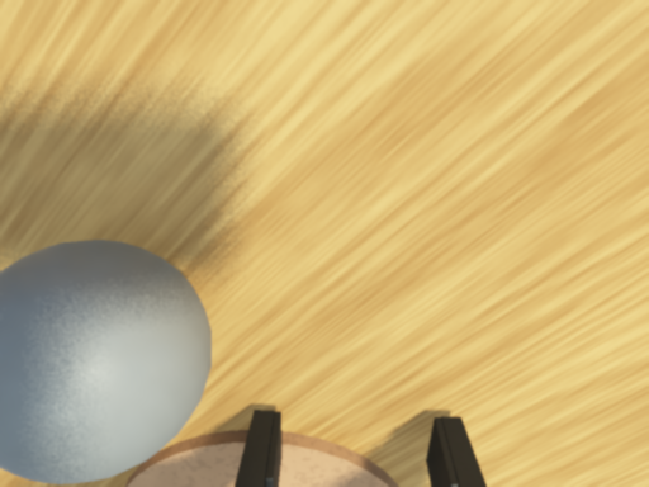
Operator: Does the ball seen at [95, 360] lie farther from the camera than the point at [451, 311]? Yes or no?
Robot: No.
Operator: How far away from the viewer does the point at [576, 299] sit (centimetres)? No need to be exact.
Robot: 11 centimetres.
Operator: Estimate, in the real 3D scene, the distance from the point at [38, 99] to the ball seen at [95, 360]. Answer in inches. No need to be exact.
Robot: 2 inches.
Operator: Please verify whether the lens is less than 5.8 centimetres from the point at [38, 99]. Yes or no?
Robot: No.
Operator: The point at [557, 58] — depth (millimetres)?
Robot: 80 millimetres.
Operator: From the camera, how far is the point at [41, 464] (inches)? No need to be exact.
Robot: 3 inches.
